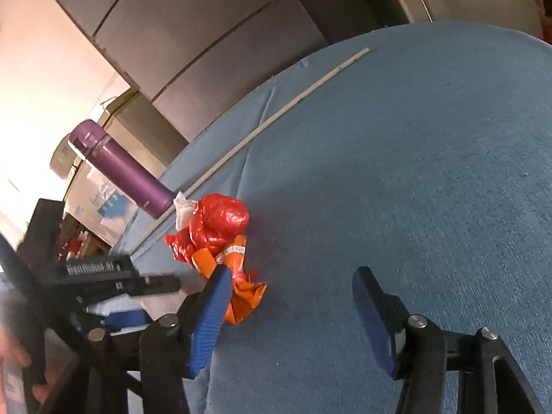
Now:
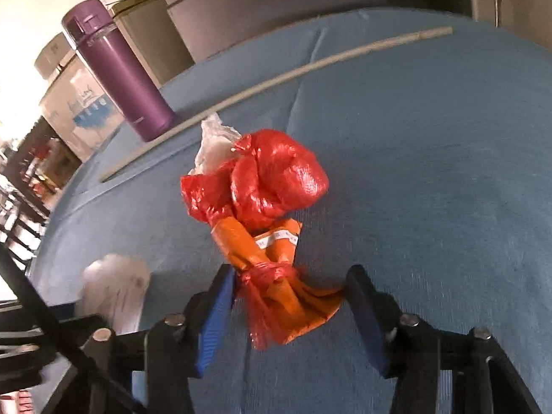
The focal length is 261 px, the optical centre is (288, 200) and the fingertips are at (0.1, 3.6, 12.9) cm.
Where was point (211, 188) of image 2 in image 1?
[180, 238]
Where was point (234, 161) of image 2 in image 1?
[192, 219]
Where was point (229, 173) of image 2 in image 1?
[189, 226]
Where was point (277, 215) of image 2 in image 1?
[219, 242]
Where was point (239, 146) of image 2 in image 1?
[195, 209]
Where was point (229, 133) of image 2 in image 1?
[191, 203]
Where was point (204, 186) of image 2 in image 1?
[177, 238]
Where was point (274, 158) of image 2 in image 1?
[211, 209]
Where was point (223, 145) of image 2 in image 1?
[189, 212]
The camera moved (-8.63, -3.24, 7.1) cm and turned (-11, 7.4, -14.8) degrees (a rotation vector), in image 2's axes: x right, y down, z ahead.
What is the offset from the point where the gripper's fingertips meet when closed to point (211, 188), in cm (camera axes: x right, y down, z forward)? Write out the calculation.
In image 1: (180, 238)
Lens distortion: too large to triangulate
Estimated depth ≈ 15.9 cm
Right of the camera = (x − centre x) × depth ÷ focal length = (211 − 288) × 15.9 ÷ 261 = -4.7 cm
Down from the camera = (y − centre y) × depth ÷ focal length = (188 − 200) × 15.9 ÷ 261 = -0.7 cm
Offset = (right, down, depth) − fingertips = (-4.7, -0.7, 15.9) − (0.1, 3.6, 12.9) = (-4.8, -4.3, 3.0) cm
If I closed now, would that point be between the fingertips? no
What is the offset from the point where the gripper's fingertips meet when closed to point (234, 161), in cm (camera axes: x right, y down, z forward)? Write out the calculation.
In image 1: (192, 219)
Lens distortion: too large to triangulate
Estimated depth ≈ 16.7 cm
Right of the camera = (x − centre x) × depth ÷ focal length = (234 − 288) × 16.7 ÷ 261 = -3.5 cm
Down from the camera = (y − centre y) × depth ÷ focal length = (161 − 200) × 16.7 ÷ 261 = -2.5 cm
Offset = (right, down, depth) − fingertips = (-3.5, -2.5, 16.7) − (0.1, 3.6, 12.9) = (-3.6, -6.1, 3.8) cm
If I closed now, would that point be between the fingertips? no
